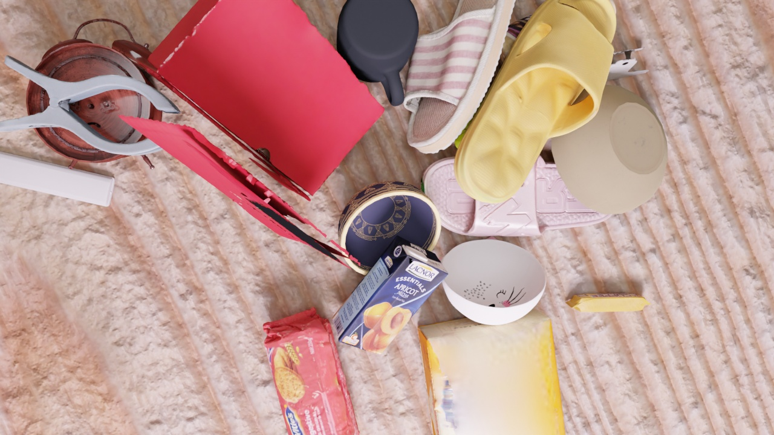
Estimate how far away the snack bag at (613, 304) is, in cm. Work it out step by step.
Edge pixels: (566, 304), (648, 301)
True span parallel to the image plane: about 9.9 cm
Span in the image = sqrt((648 - 566)^2 + (304 - 301)^2) = 82 px
Focal length: about 550 px
Depth = focal length * true span / span in the image = 550 * 9.9 / 82 = 66.4 cm
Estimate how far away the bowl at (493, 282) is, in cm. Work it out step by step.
Edge pixels: (442, 282), (545, 282)
True span parallel to the image plane: about 11.6 cm
Span in the image = 545 - 442 = 103 px
Depth = focal length * true span / span in the image = 550 * 11.6 / 103 = 61.9 cm
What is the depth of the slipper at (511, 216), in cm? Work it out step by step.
Edge pixels: (440, 218), (610, 216)
True span parallel to the image plane: about 19.5 cm
Span in the image = sqrt((610 - 440)^2 + (218 - 216)^2) = 170 px
Depth = focal length * true span / span in the image = 550 * 19.5 / 170 = 63.1 cm
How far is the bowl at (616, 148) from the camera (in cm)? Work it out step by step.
Edge pixels: (655, 112), (572, 195)
True span parallel to the image plane: about 13.1 cm
Span in the image = sqrt((655 - 572)^2 + (195 - 112)^2) = 117 px
Depth = focal length * true span / span in the image = 550 * 13.1 / 117 = 61.6 cm
